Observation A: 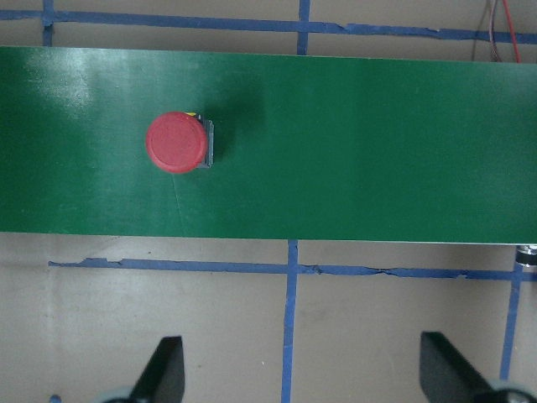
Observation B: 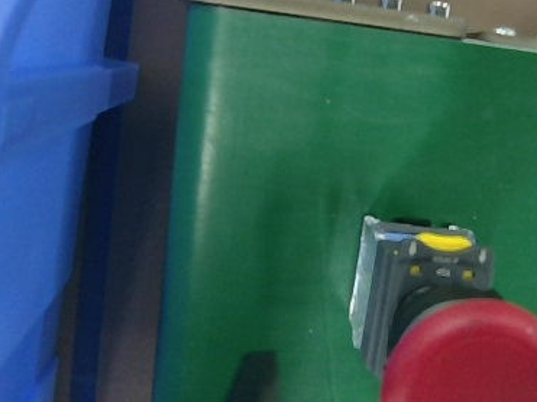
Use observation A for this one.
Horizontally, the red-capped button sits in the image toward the left.
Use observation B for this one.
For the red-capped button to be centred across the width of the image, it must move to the left.
